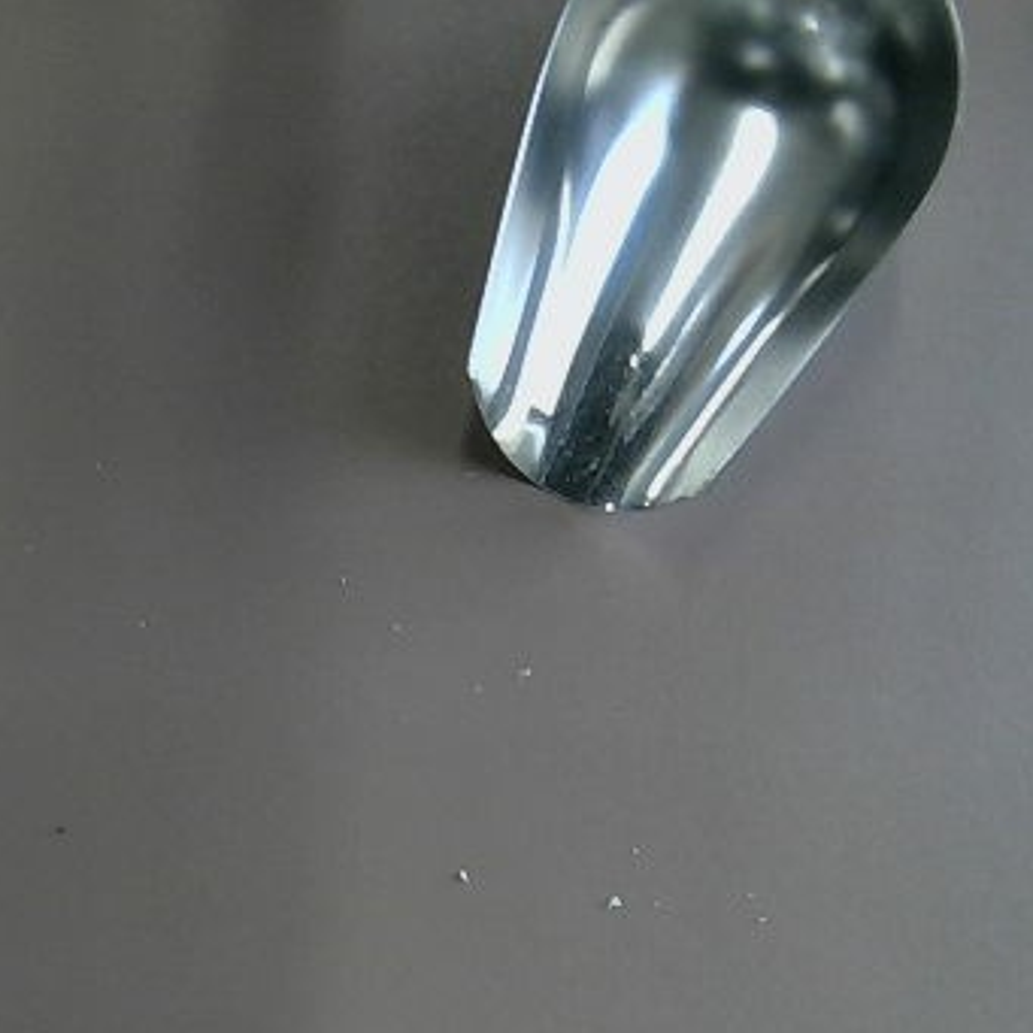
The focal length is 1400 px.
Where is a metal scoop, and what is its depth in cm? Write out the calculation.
Location: (731, 156)
Opposite edges: (513, 187), (863, 275)
Size in the image = √((863 - 513)² + (275 - 187)²) = 361 px
True size ≈ 8.8 cm
Depth = focal length · true size / size in the image = 1400 · 8.8 / 361 = 34.1 cm
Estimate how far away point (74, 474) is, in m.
0.371
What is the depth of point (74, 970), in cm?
36.6
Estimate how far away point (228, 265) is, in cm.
37.2
